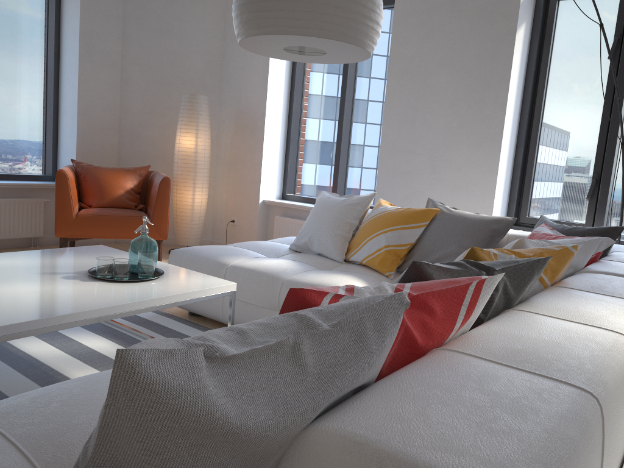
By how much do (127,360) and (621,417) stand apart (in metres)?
0.92

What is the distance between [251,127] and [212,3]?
1332 mm

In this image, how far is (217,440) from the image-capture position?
21.8 inches

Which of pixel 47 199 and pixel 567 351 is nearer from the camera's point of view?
pixel 567 351

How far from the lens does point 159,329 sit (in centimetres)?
304

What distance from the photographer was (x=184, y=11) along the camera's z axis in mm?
5416

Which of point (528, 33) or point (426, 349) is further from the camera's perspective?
point (528, 33)

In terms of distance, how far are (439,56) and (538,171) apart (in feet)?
3.85

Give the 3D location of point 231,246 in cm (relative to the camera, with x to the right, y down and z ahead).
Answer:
(-53, 8, 353)

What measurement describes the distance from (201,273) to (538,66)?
122 inches

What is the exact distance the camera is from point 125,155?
554 centimetres

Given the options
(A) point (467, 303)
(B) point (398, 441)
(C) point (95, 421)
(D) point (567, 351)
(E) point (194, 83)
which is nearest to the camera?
(B) point (398, 441)

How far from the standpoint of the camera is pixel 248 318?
2.96m

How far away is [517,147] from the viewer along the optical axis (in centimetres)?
416

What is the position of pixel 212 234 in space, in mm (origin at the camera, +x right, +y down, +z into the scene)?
(-1064, 10, 5770)

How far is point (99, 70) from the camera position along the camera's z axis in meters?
5.23

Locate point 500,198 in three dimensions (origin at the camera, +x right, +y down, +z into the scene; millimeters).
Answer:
(1416, -268, 4057)

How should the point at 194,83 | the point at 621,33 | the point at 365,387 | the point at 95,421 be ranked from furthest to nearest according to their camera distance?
the point at 194,83 → the point at 621,33 → the point at 95,421 → the point at 365,387

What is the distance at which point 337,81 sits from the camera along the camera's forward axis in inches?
207

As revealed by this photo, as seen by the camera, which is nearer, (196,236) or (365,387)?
(365,387)

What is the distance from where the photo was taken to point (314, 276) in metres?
2.83

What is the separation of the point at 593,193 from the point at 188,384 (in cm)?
407

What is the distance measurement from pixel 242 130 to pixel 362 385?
4.85 metres
